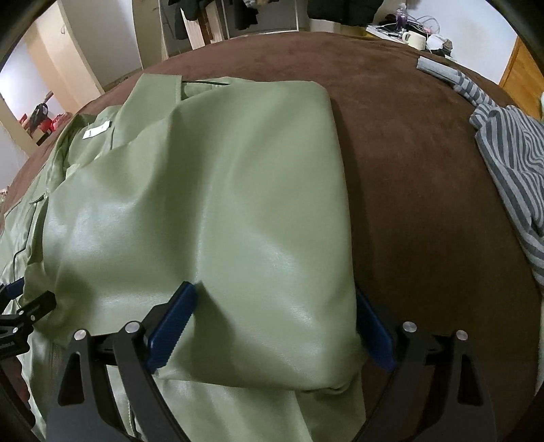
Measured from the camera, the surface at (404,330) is 2.5 in away.
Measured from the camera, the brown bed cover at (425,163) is 5.4 in away.
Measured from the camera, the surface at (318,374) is 2.7 in away.
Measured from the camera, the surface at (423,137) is 5.9 in away.
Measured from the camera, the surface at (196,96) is 4.8 in away.
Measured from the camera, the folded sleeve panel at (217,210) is 4.4 in away.
